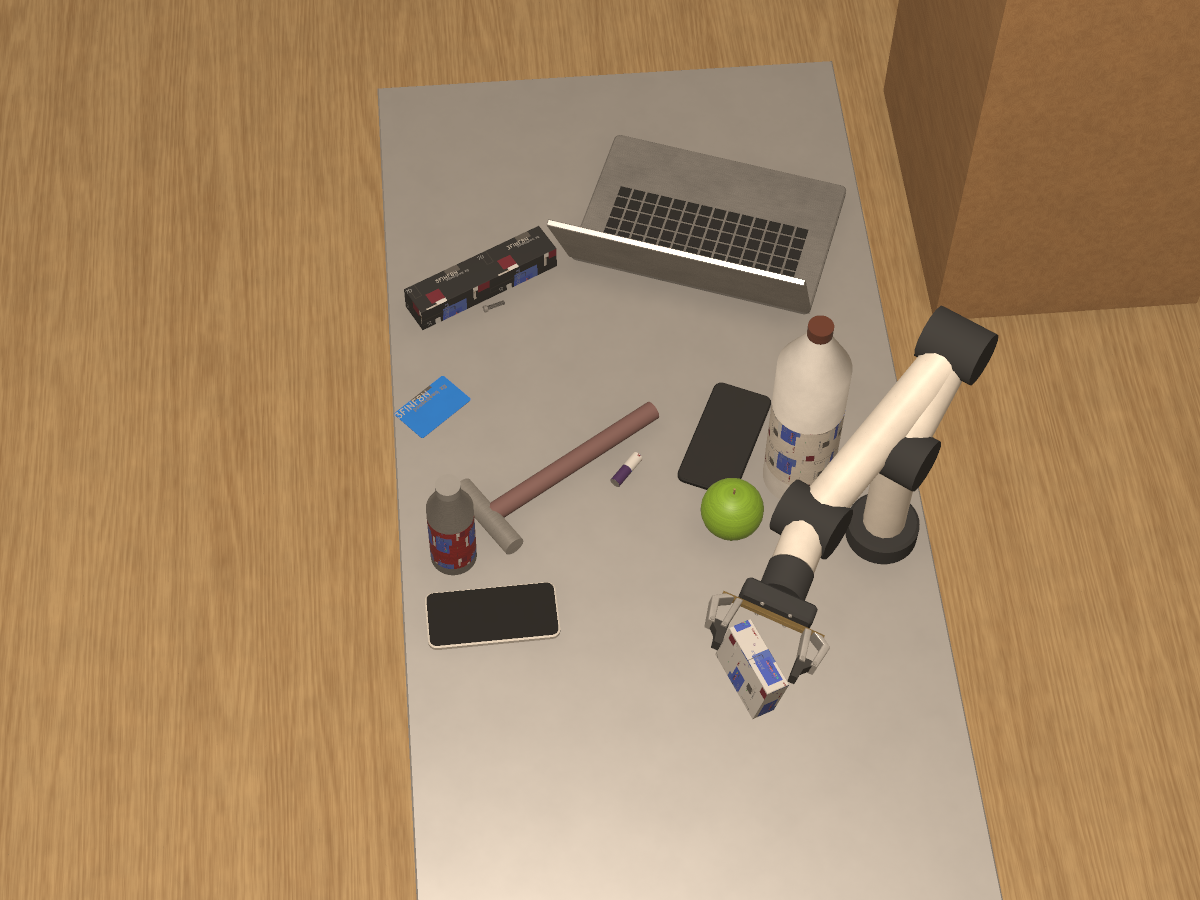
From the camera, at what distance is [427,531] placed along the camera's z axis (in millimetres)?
2708

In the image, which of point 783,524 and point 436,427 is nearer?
point 783,524

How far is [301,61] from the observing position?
4241 millimetres

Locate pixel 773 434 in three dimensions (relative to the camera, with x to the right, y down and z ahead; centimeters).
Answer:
(20.9, -1.9, 265.2)

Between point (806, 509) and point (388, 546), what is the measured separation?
49.88 inches

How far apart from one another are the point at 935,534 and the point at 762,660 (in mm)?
1317

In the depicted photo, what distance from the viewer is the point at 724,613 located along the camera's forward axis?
264.8 centimetres

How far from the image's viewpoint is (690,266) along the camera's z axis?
9.072 ft

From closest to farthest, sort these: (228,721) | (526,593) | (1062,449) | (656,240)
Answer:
(526,593) < (656,240) < (228,721) < (1062,449)

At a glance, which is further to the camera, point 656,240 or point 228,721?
point 228,721

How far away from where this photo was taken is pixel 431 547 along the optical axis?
8.682 ft

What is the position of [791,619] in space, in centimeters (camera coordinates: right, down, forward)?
(21.5, 19.0, 247.4)

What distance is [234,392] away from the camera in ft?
12.499

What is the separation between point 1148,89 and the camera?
344.5cm

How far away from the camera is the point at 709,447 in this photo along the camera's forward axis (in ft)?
9.092

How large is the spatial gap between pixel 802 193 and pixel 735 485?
1.724 feet

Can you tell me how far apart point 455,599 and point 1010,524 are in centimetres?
134.4
